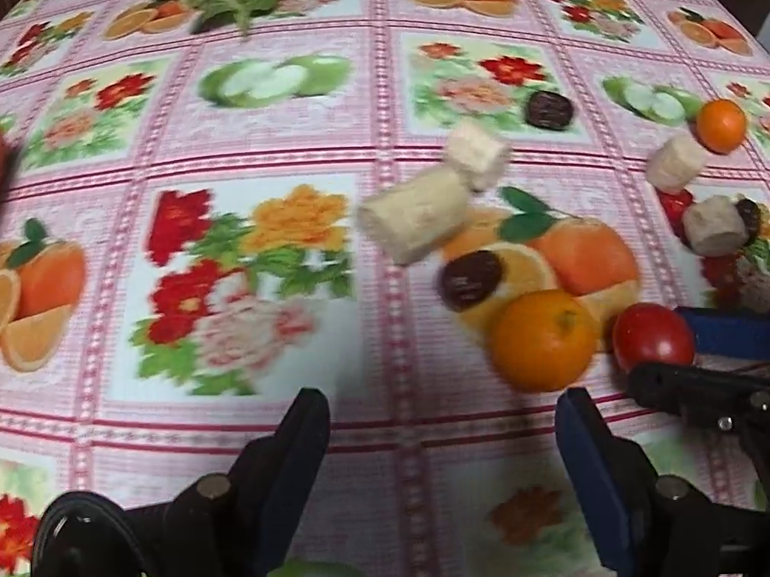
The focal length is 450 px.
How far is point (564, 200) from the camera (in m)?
0.203
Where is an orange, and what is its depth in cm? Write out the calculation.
Position in the image: (542, 342)
Opposite edges: (501, 377), (583, 306)
Size in the image = √((583 - 501)² + (377 - 306)²) = 108 px
Real size ≈ 3.5 cm
Depth = focal length × real size / size in the image = 450 × 3.5 / 108 = 14.6 cm
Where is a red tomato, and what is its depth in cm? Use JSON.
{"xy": [649, 331], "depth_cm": 14.7}
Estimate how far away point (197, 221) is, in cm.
17.2
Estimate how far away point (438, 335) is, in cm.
16.2
